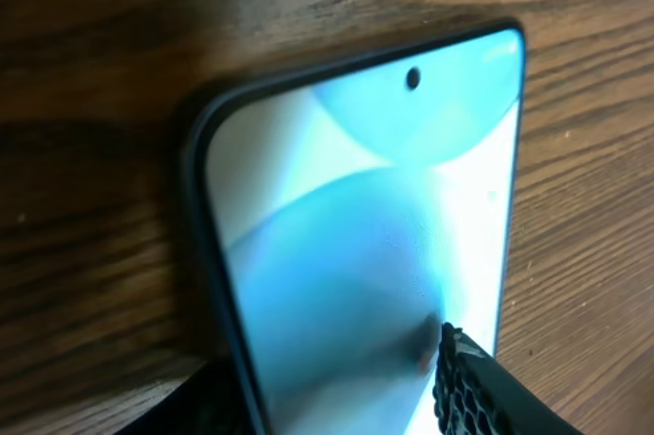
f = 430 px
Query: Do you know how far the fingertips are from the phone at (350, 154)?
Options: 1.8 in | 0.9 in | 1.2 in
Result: 1.8 in
